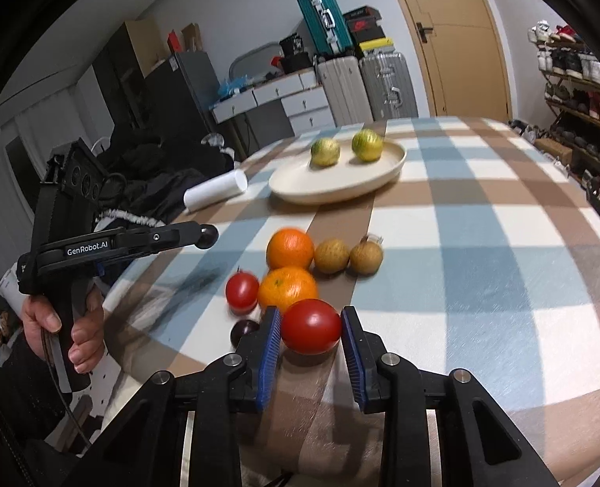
Operator: Camera-to-point at (x=240, y=301) range, in centimetres?
Robot: 17.5
Operator: From where the camera sits, does the point at (x=403, y=427) lie nearer than the point at (x=349, y=258)?
Robot: yep
Operator: i need the depth for the point at (x=328, y=314)
I need it in centimetres.
Robot: 11.1
Operator: Which lies at the greater depth: the point at (x=276, y=429) or the point at (x=237, y=246)?
Robot: point at (x=237, y=246)
